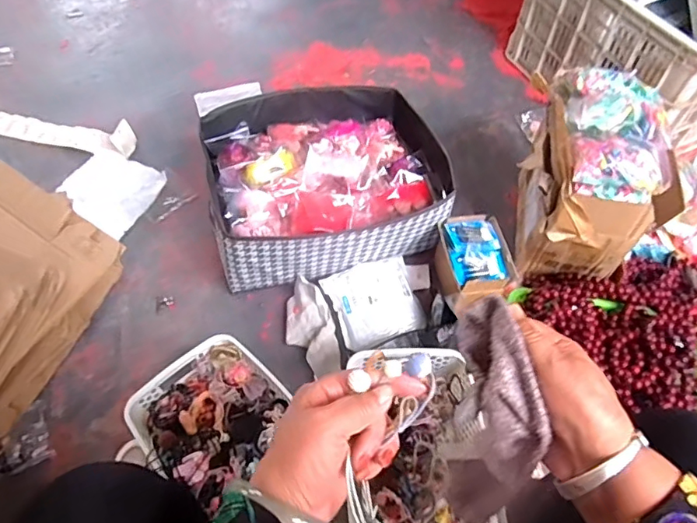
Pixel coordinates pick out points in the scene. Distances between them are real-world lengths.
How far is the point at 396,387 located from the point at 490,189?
905 millimetres

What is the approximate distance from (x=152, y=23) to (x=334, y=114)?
2.511 feet

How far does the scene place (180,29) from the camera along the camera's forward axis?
4.841ft

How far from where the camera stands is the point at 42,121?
1193 millimetres

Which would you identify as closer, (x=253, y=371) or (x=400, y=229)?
(x=253, y=371)

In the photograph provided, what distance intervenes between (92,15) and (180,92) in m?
0.431

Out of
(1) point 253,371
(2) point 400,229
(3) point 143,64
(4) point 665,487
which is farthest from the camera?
(3) point 143,64

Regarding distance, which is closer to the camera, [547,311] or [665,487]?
[665,487]

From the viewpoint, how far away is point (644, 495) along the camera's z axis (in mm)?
305

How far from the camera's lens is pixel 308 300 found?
93.4 centimetres

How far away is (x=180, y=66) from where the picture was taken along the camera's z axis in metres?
1.379

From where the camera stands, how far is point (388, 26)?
4.932 ft

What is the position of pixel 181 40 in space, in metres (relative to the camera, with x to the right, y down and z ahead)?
(-0.468, -0.620, 1.450)

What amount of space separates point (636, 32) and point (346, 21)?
776 millimetres

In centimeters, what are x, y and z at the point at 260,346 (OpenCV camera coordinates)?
(-15.3, 14.9, 90.4)

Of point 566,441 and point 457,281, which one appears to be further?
point 457,281

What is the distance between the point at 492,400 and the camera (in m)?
0.346

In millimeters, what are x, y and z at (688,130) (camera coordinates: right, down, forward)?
(767, -296, 1170)

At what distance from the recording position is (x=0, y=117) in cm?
119.4

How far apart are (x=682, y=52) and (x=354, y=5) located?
0.913 meters

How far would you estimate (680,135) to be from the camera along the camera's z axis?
1173 millimetres

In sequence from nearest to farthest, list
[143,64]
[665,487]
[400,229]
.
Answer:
[665,487] → [400,229] → [143,64]

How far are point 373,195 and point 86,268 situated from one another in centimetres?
51.8
